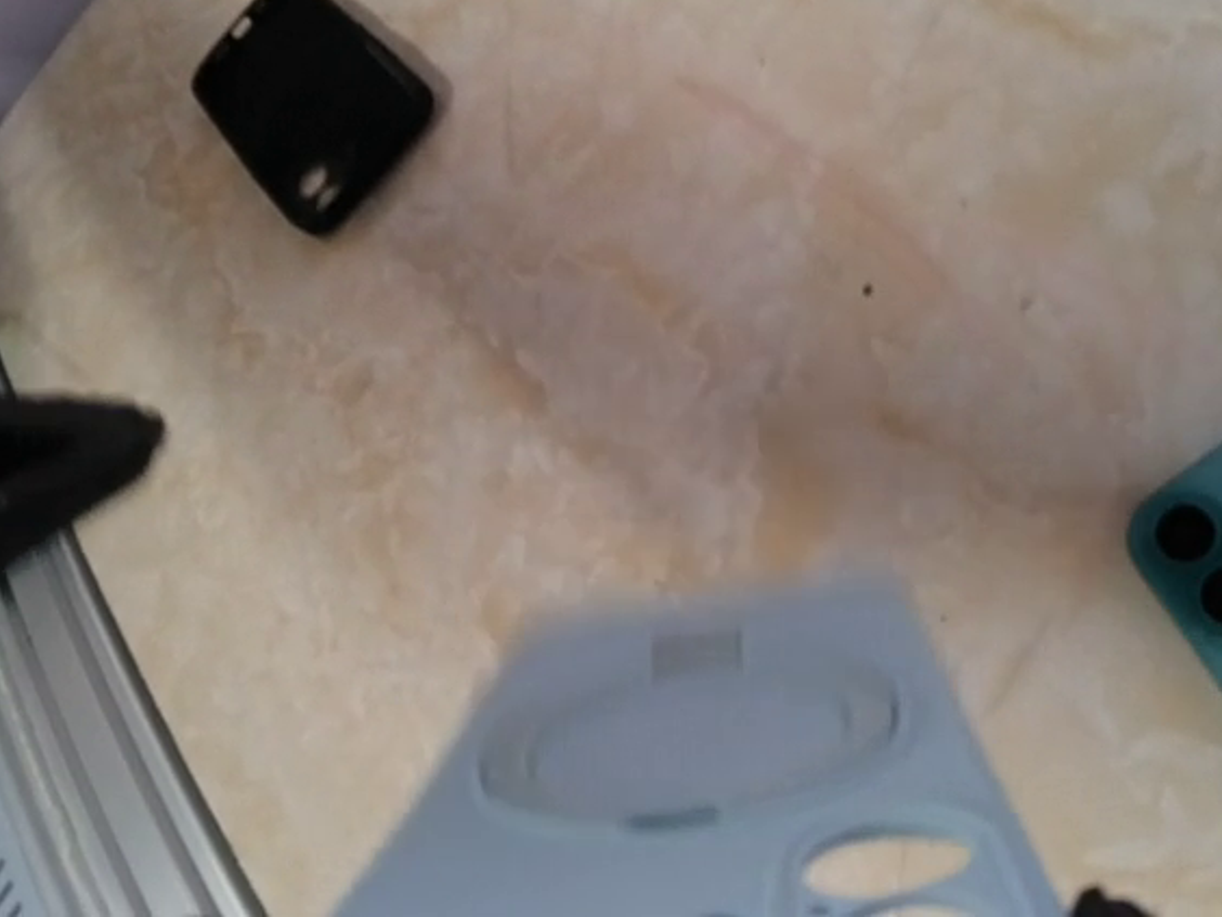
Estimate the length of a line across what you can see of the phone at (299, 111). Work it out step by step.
Physical size ≈ 7.7 cm
Edge pixels: (248, 168), (369, 33)
Size in pixels = √((369 - 248)² + (168 - 33)²) = 181 px
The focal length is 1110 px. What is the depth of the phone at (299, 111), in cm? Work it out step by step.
Depth = focal length · physical size / size in pixels = 1110 · 7.7 / 181 = 47.2 cm
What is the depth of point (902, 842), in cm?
25.3
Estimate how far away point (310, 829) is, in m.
0.336
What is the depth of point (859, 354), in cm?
30.4
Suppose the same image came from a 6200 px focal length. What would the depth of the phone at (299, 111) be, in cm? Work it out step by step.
Depth = focal length · physical size / size in pixels = 6200 · 7.7 / 181 = 263.8 cm
